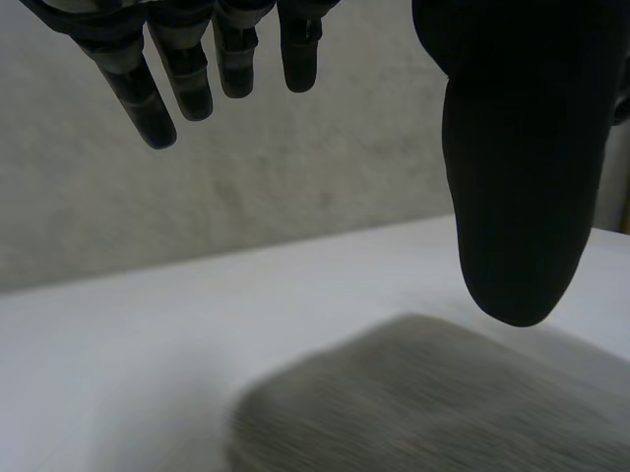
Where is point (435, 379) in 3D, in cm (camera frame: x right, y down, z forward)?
(9.6, 11.3, 30.9)

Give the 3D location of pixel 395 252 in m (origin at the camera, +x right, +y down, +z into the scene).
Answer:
(0.128, 0.021, 0.625)

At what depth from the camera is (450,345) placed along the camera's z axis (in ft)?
1.157

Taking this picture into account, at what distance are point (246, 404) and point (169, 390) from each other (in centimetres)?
7.2

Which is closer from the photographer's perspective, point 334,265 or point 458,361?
point 458,361

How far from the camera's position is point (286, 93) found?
25.36 inches

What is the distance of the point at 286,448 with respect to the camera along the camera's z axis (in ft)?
0.829

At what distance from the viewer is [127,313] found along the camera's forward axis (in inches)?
18.28

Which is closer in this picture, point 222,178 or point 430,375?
point 430,375

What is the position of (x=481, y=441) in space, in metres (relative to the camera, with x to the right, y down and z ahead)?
(0.107, 0.130, 0.247)

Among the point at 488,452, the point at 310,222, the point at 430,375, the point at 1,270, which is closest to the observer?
the point at 488,452

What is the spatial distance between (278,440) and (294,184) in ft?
1.606

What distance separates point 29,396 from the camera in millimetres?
321

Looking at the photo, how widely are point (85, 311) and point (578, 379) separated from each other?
52.4cm

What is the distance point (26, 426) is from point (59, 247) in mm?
338

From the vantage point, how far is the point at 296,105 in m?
0.657

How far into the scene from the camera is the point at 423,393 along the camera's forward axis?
294 mm

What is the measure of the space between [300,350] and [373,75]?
21.30 inches

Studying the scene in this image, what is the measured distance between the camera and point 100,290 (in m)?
0.538

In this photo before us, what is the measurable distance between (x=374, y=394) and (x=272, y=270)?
12.21 inches

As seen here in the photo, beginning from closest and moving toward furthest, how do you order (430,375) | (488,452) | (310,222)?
(488,452) → (430,375) → (310,222)

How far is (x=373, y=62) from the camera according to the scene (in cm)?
69.6

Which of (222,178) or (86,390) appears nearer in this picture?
(86,390)
